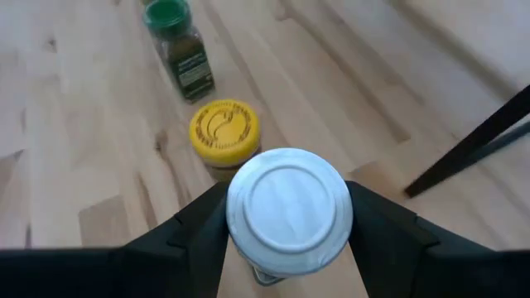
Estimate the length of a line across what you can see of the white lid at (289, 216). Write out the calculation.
Physical size ~ 4.4 cm
Edges: (280, 149), (298, 274)
Size in the image = sqrt((298 - 280)**2 + (274 - 149)**2) = 126 px
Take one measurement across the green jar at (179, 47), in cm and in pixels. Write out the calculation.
Physical size ~ 4.4 cm
Edges: (161, 57), (201, 37)
Size in the image = sqrt((201 - 161)**2 + (57 - 37)**2) = 45 px
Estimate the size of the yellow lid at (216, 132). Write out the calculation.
Physical size ~ 4.8 cm
Edges: (190, 132), (259, 132)
Size in the image = 259 - 190 = 69 px
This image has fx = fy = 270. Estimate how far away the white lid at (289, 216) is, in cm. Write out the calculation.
Depth = focal length * physical size / size in the image = 270 * 4.4 / 126 = 9.4 cm
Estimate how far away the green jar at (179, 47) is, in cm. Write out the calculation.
Depth = focal length * physical size / size in the image = 270 * 4.4 / 45 = 26.4 cm
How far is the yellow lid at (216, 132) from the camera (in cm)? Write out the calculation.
Depth = focal length * physical size / size in the image = 270 * 4.8 / 69 = 18.8 cm
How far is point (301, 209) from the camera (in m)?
0.092
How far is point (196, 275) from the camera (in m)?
0.061
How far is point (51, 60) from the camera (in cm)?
37.8
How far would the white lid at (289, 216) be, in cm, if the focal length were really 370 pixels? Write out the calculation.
Depth = focal length * physical size / size in the image = 370 * 4.4 / 126 = 12.9 cm
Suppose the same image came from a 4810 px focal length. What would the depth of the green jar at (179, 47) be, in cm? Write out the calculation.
Depth = focal length * physical size / size in the image = 4810 * 4.4 / 45 = 470.3 cm
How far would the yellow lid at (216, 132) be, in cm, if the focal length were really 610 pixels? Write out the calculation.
Depth = focal length * physical size / size in the image = 610 * 4.8 / 69 = 42.4 cm
